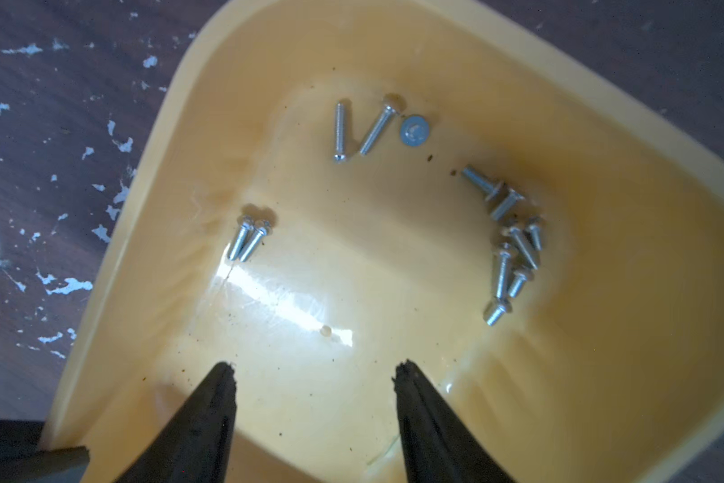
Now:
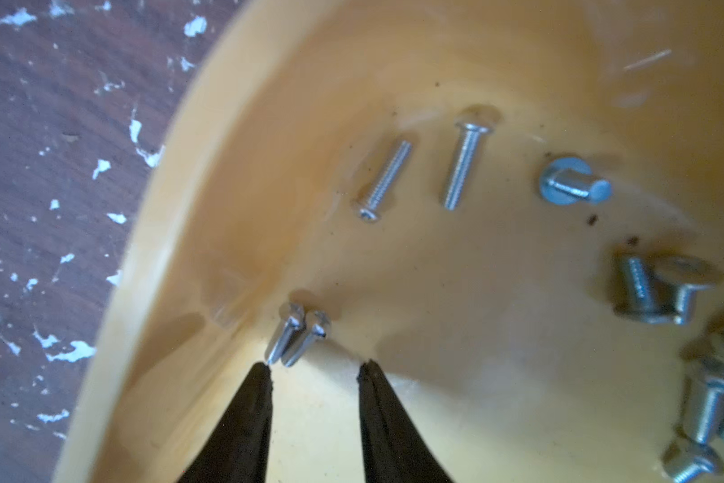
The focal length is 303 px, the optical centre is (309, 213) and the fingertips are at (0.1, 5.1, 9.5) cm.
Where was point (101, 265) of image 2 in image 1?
[87, 221]
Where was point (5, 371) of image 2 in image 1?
[13, 304]
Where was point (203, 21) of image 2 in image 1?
[155, 58]
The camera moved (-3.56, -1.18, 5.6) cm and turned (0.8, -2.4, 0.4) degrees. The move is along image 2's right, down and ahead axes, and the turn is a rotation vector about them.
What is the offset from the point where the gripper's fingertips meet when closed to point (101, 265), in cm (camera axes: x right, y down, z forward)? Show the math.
Match in image 1: (87, 221)
Lens distortion: small
Corrected for the turn = (87, 221) rotated by (-0.8, 2.4, -0.4) degrees = (106, 226)
Shift in y = 226 - 265 = -39 px
Pixels from centre = 226 - 213 = 13 px
Depth = (focal length * move down - pixels from centre * move ahead) / shift = (303 * (-1.18) - 13 * 5.6) / (-39) = (-357.54 - 72.8) / (-39) = -430.34 / (-39) = 11.0 cm
Right of the camera = (x - centre x) * depth / focal length = (101 - 309) * 11.0 / 303 = -7.6 cm
Down from the camera = (y - centre y) * depth / focal length = (265 - 213) * 11.0 / 303 = 1.9 cm
Offset = (right, down, depth) - fingertips = (-7.6, 1.9, 11.0) - (0.1, 5.1, 9.5) = (-7.7, -3.2, 1.5) cm
Is that point where the fingertips would close? no
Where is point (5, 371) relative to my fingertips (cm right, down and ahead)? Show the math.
Match in image 1: (13, 304)
Lens distortion: small
Corrected for the turn = (13, 304) rotated by (-0.8, 2.4, -0.4) degrees = (36, 307)
Shift in y = 307 - 371 = -64 px
Pixels from centre = 307 - 213 = 94 px
Depth = (focal length * move down - pixels from centre * move ahead) / shift = (303 * (-1.18) - 94 * 5.6) / (-64) = (-357.54 - 526.4) / (-64) = -883.94 / (-64) = 13.8 cm
Right of the camera ~ -13.9 cm
Down from the camera ~ 6.7 cm
Offset = (right, down, depth) - fingertips = (-13.9, 6.7, 13.8) - (0.1, 5.1, 9.5) = (-14.0, 1.6, 4.3) cm
Is that point where the fingertips would close? no
